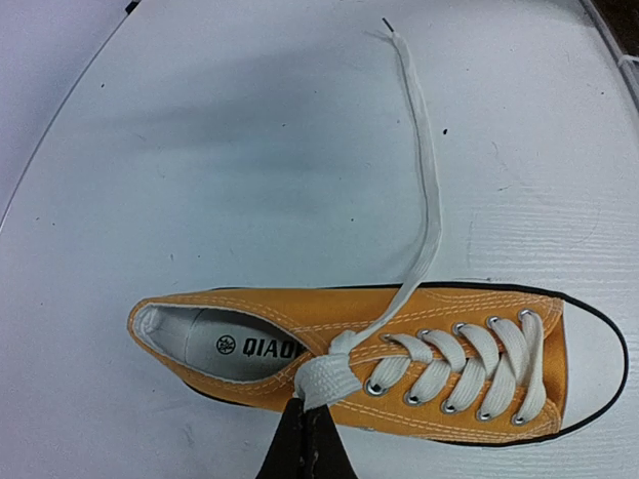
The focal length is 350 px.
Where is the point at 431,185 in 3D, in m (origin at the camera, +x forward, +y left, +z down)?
(0.220, -0.074, -0.035)

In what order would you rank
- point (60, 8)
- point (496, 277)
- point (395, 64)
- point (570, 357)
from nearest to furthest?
point (570, 357)
point (496, 277)
point (395, 64)
point (60, 8)

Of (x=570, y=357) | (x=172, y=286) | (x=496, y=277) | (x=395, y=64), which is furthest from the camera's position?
(x=395, y=64)

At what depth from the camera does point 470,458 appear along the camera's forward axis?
0.152 m

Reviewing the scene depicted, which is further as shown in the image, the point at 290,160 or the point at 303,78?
the point at 303,78

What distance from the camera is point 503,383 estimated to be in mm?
122

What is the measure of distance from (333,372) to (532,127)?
0.754ft

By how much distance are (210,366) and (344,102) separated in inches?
8.51

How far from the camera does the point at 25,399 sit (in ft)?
0.741

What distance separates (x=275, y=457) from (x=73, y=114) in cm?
51.2

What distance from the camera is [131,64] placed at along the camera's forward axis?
0.389 meters

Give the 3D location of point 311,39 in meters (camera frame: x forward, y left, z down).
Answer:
(0.310, 0.007, -0.199)

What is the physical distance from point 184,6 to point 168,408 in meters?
0.533

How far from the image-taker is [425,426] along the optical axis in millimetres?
128

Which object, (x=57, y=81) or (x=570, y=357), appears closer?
(x=570, y=357)

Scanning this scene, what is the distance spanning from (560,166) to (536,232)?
5.8 cm

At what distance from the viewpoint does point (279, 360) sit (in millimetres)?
180

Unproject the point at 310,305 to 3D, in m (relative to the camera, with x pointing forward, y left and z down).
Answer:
(0.160, 0.004, 0.030)

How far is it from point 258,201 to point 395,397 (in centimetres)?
16.6

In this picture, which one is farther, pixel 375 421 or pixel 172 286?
pixel 172 286

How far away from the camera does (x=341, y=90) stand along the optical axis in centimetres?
27.1

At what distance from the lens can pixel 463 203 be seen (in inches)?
8.29

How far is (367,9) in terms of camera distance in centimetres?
31.3
